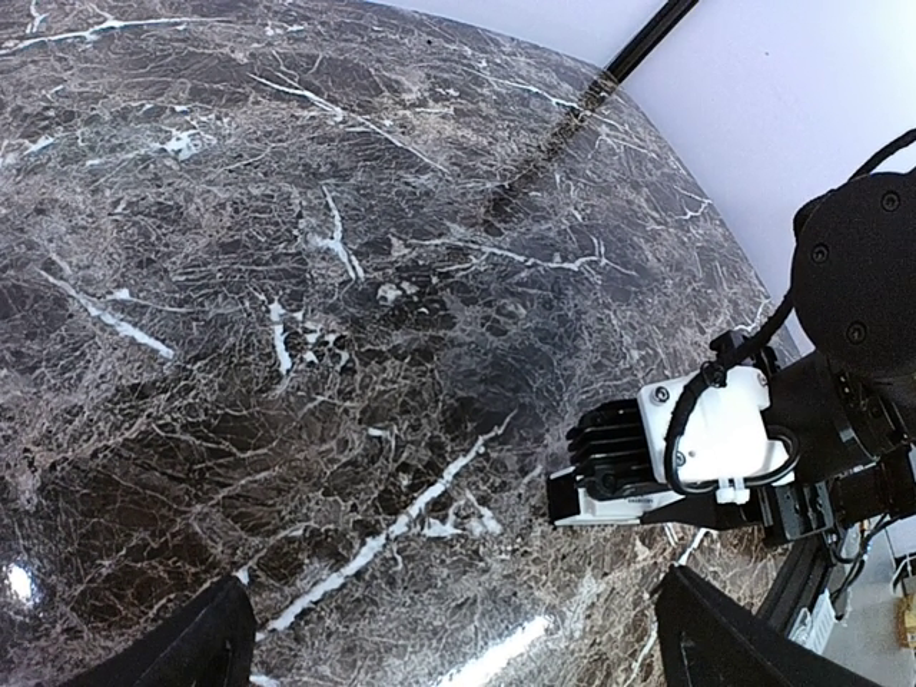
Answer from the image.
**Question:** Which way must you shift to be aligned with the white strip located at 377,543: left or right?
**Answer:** Left.

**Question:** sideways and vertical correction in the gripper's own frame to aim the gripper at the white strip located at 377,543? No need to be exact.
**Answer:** 3 cm to the left, then 8 cm down.

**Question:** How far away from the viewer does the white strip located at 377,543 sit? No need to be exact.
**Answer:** 21 cm.

